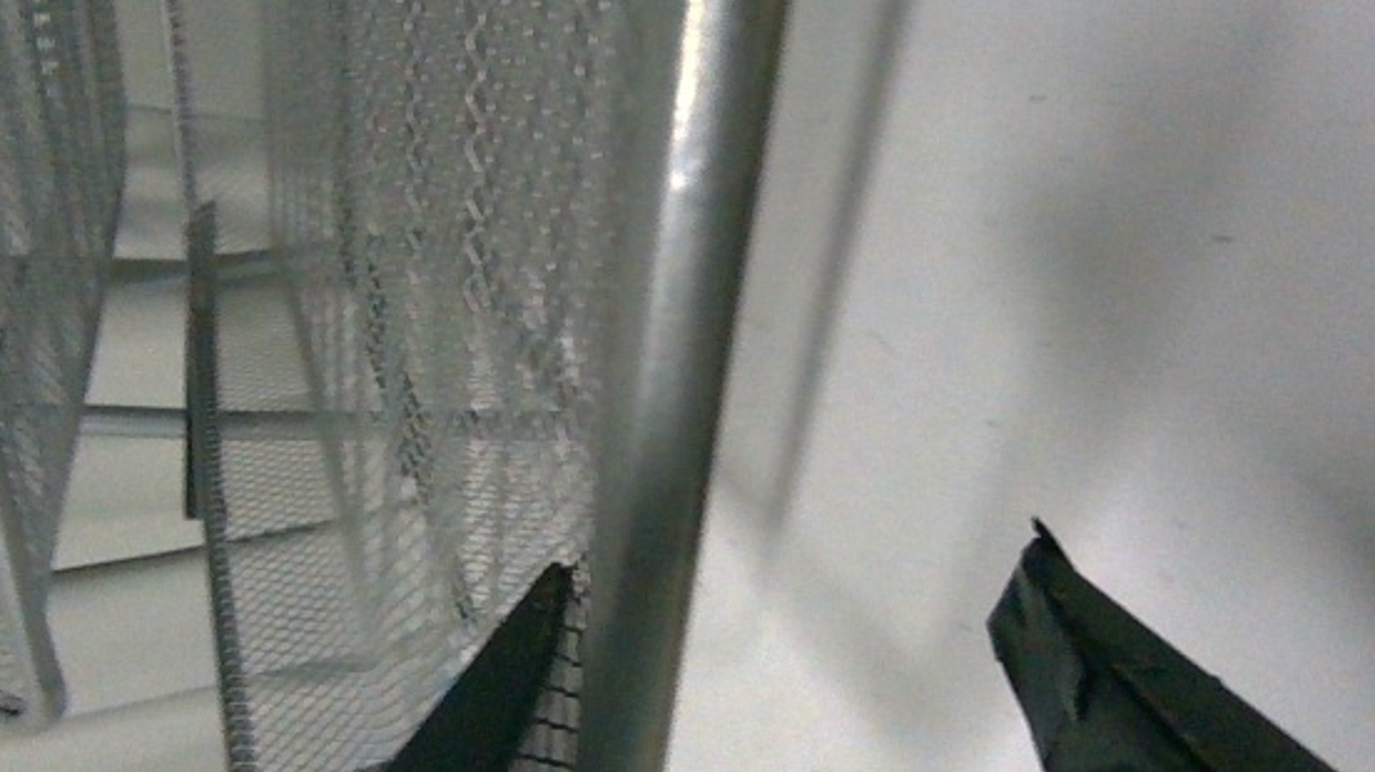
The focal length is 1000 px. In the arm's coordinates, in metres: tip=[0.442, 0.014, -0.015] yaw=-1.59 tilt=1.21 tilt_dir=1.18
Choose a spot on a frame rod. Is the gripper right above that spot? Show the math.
Frame rod: pixel (678, 245)
Spot straight below the gripper: (1254, 498)
Error right in the image ≈ 0.017 m (measured in the arm's xy plane; from this camera angle, the point appears left of the landing spot)
Error up in the image ≈ 0.034 m
Image right, in the arm's axes = (cos(yaw), sin(yaw)) = (cos(-1.59), sin(-1.59)) = (-0.019, -1.000)
Image up, in the arm's axes = (-sin(yaw), cos(yaw)) = (1.000, -0.019)
Move = error right · image right + error up · image up = 0.017 · (-0.019, -1.000) + 0.034 · (1.000, -0.019) = (0.034, -0.018) m
Target = tip + move = (0.442, 0.014) + (0.034, -0.018) = (0.476, -0.004) m
Distance to move = √(0.034² + (-0.018)²) = 0.038 m
Lined up (within 0.02 m)? 0.038 ≥ 0.02, so no
